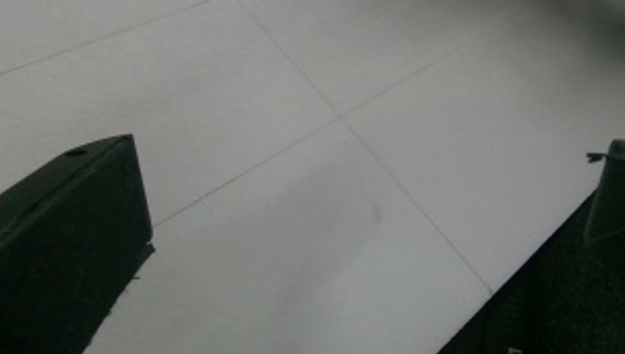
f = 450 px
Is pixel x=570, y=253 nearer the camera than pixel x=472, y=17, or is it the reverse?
Pixel x=570, y=253.
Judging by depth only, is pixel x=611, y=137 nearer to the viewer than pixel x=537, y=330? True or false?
False.
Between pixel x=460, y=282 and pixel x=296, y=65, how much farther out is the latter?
38 millimetres.
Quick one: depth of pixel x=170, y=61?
216 millimetres.
